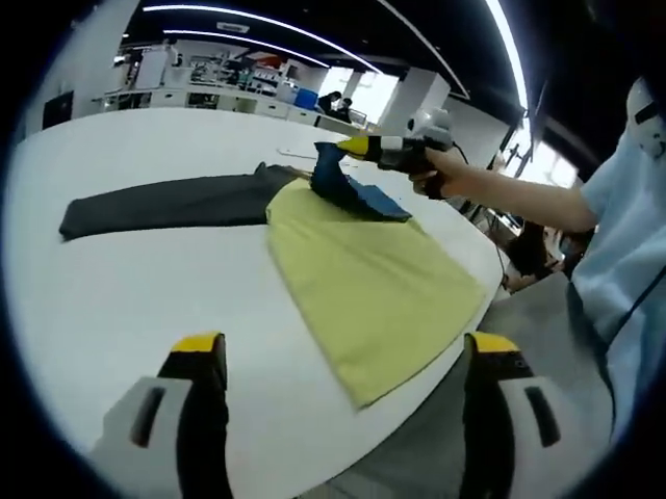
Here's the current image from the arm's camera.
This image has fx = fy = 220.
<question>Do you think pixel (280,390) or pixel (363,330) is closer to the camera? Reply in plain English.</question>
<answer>pixel (280,390)</answer>
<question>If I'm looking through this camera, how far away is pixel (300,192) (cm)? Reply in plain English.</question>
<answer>Maybe 37.5 centimeters.</answer>
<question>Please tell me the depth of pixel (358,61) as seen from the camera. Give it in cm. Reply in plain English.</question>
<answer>The camera is 462.8 centimeters from pixel (358,61).</answer>
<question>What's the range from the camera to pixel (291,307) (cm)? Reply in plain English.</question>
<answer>I'd estimate 19.3 centimeters.</answer>
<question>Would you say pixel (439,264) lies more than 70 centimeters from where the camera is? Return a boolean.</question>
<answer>false</answer>
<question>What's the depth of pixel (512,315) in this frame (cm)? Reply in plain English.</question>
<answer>Maybe 26.3 centimeters.</answer>
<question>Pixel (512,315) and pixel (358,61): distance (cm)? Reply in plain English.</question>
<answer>Approximately 687.0 centimeters.</answer>
